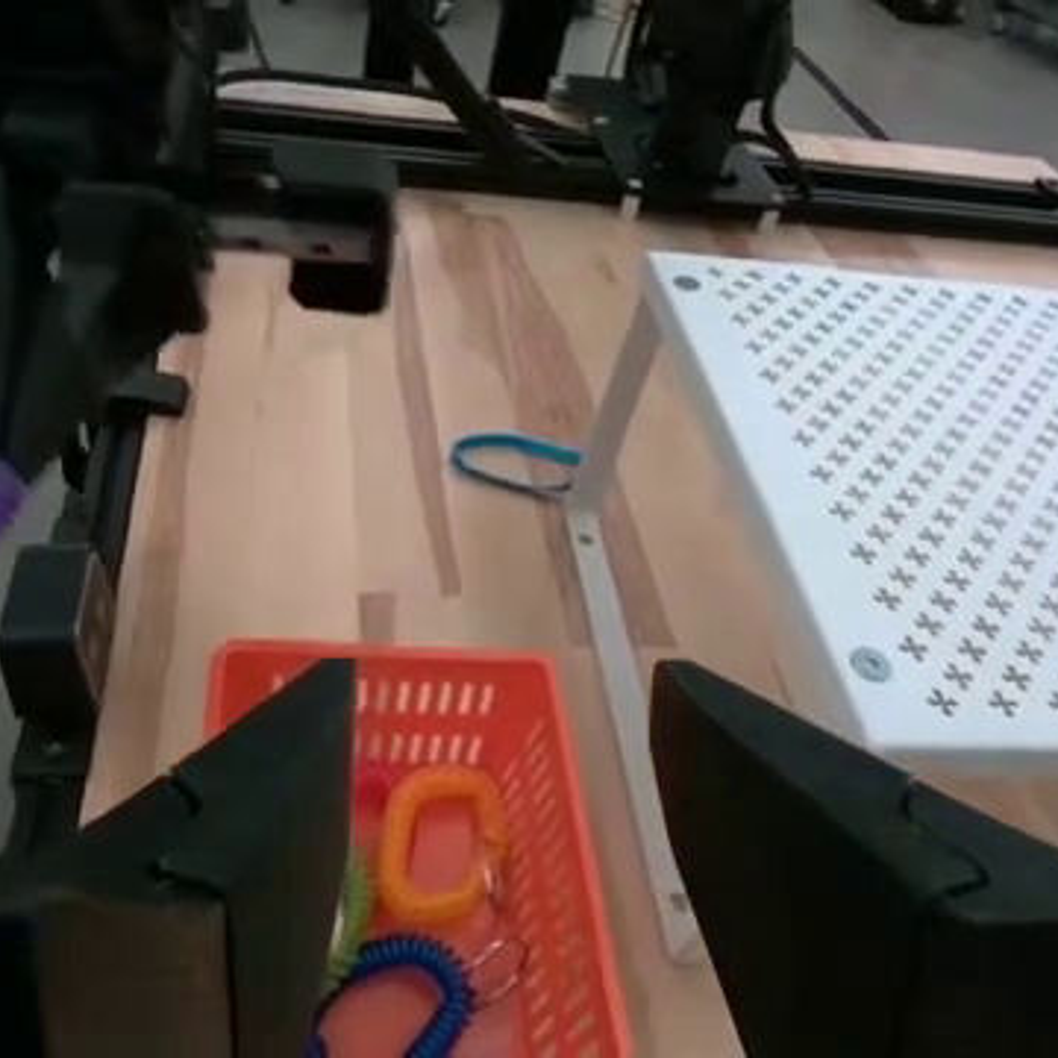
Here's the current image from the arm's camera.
Vertical direction in the photo, the orange coil at (436, 783) to the blue coil at (404, 950): down.
Sliding the blue coil at (404, 950) over to the orange tray at (456, 706) would move it in the image in this vertical direction: up.
